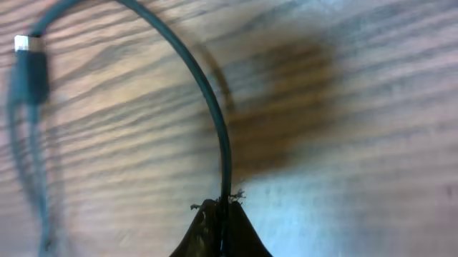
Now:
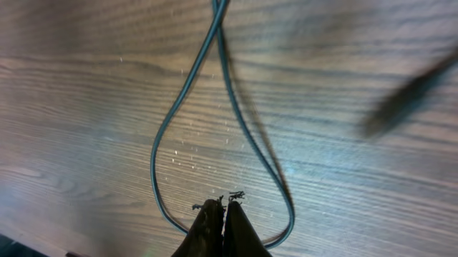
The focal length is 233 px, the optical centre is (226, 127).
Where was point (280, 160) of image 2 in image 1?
out of view
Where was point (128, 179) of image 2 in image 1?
out of view
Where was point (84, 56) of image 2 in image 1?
out of view
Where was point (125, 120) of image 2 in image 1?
out of view
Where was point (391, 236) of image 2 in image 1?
out of view
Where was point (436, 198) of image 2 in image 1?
out of view
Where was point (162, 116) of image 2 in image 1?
out of view
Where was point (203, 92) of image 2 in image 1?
out of view
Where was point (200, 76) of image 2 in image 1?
out of view
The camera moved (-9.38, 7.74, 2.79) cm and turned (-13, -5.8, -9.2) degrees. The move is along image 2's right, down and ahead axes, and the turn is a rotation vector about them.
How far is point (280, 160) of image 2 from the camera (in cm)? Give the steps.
Same point in image 1: out of view, so can't triangulate
Estimated depth ≈ 16.8 cm
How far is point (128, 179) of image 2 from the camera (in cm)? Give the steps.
Same point in image 1: out of view, so can't triangulate
Estimated depth ≈ 25.1 cm
